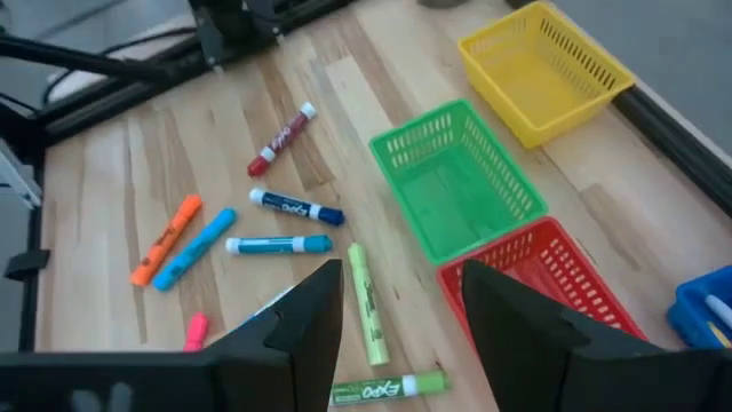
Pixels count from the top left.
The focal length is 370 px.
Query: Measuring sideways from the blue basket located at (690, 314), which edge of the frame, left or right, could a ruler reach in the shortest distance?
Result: right
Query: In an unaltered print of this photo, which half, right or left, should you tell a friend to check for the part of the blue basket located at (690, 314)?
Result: right
